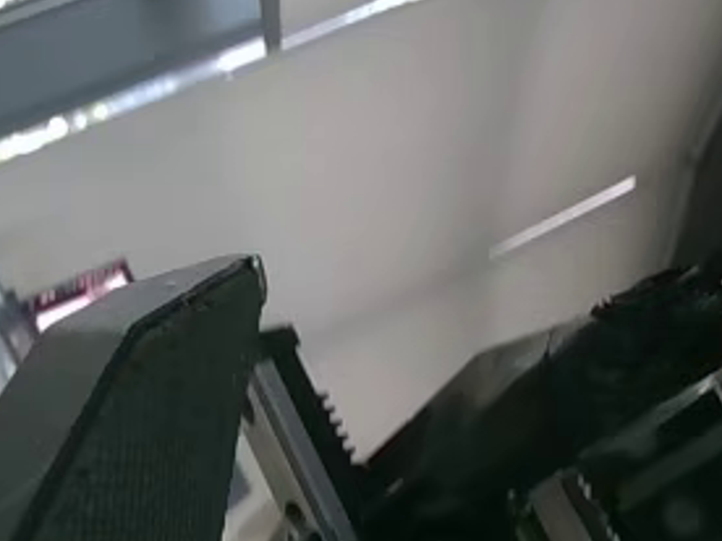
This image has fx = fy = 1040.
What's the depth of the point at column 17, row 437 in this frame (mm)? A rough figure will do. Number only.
68
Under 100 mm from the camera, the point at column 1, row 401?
yes
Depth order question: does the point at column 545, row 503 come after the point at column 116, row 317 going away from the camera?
yes
